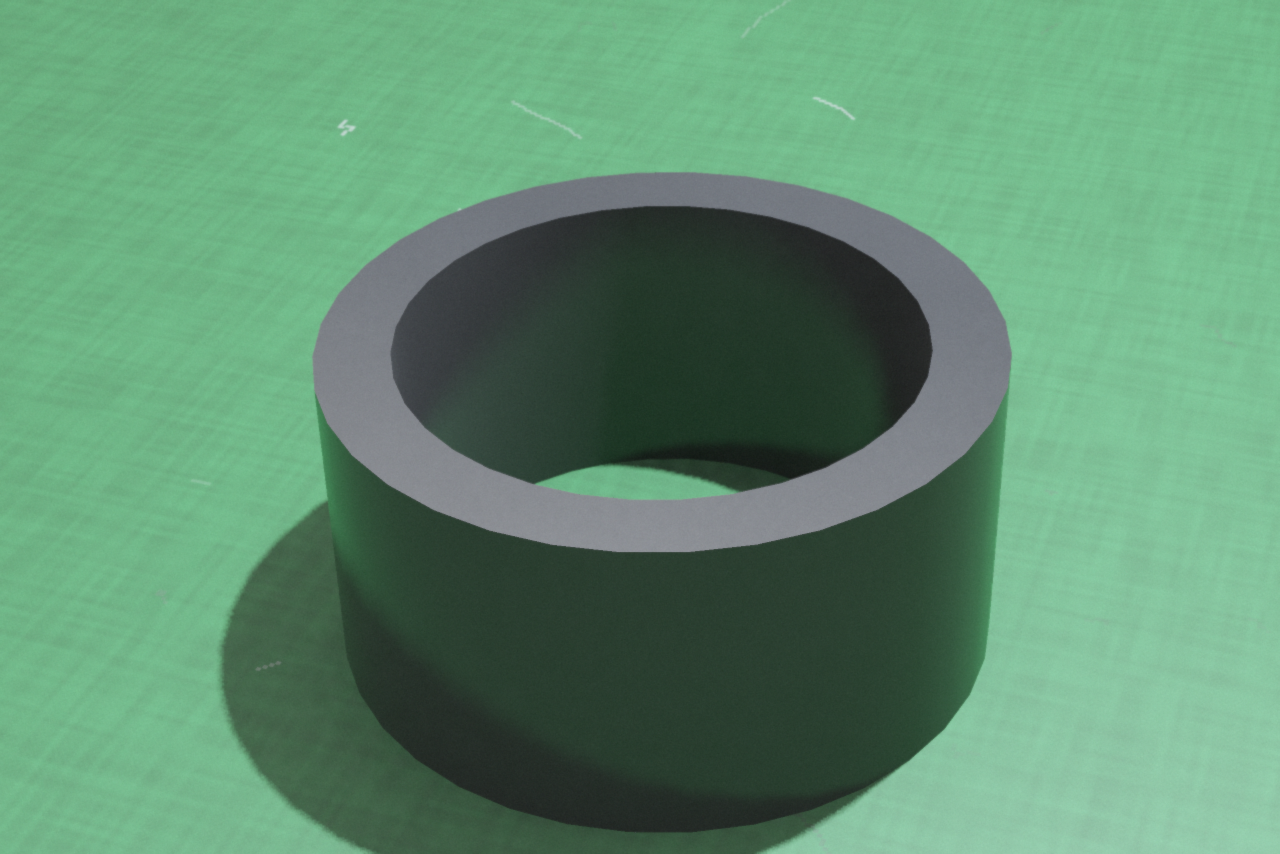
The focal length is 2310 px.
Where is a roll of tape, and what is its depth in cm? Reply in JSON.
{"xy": [664, 600], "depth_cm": 29.0}
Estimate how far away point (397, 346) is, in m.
0.331
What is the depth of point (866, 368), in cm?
35.4
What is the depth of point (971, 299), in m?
0.332
